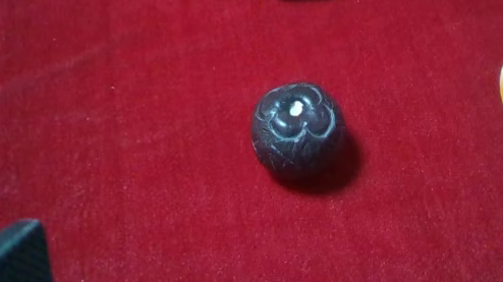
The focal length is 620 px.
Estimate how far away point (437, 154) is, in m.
0.405
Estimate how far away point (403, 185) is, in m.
0.394
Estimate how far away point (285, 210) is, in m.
0.388
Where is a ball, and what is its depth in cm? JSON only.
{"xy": [298, 132], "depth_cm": 36.0}
